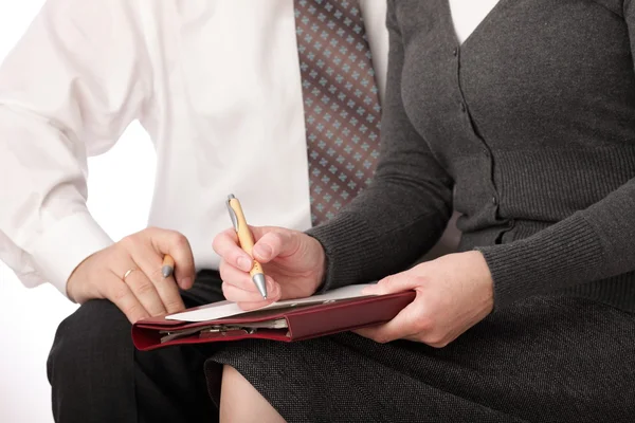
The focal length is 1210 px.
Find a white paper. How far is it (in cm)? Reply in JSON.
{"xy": [235, 309], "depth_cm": 130.2}
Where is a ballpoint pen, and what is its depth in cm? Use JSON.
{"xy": [246, 242], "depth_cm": 138.5}
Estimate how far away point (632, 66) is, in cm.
143.3
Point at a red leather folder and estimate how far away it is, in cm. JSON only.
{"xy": [274, 323], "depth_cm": 121.0}
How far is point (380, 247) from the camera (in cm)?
162.0
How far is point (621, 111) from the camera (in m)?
1.440
